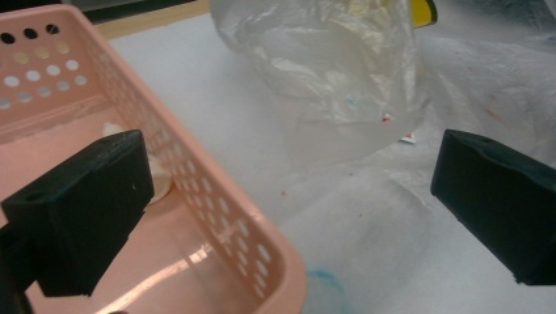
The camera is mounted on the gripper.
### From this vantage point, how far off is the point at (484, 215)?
7.0 centimeters

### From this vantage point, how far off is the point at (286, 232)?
20.1 centimeters

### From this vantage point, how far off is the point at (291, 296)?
9.6 centimeters

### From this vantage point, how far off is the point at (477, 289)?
18.1 centimeters

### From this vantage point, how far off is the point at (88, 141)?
24.3 centimeters

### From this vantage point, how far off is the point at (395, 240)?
20.0 centimeters

